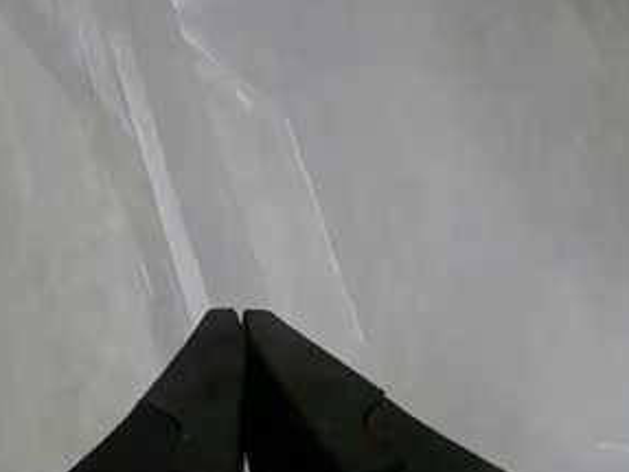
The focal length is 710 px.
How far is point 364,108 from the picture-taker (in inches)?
13.39

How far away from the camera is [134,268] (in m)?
0.323

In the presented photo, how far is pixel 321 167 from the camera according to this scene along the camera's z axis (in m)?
0.334

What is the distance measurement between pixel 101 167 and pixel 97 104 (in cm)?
3.4

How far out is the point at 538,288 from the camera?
0.321 metres

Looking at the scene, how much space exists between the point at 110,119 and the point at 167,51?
4.5cm

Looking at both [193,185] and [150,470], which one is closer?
[150,470]

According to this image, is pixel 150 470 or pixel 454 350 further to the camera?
pixel 454 350

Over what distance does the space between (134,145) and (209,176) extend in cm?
4.1

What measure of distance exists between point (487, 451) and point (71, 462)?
17.6 cm

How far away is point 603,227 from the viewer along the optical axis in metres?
0.328

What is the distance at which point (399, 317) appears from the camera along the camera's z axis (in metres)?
0.318

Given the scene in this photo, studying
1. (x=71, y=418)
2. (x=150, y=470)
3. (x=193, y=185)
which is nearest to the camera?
(x=150, y=470)

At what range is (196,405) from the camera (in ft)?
0.238

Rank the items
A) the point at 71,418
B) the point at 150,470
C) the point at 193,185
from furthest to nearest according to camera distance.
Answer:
1. the point at 193,185
2. the point at 71,418
3. the point at 150,470

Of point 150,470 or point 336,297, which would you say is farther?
point 336,297

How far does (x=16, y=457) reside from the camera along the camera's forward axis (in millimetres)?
304

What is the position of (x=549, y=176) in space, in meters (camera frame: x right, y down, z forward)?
(0.100, -0.026, 0.333)

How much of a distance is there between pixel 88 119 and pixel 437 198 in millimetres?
170

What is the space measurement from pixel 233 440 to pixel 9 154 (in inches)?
12.23

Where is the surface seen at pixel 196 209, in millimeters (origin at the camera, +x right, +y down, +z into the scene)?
(-56, -12, 330)

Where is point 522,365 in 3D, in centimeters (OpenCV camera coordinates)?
(8.3, 5.3, 31.4)

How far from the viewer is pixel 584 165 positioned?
0.334 m
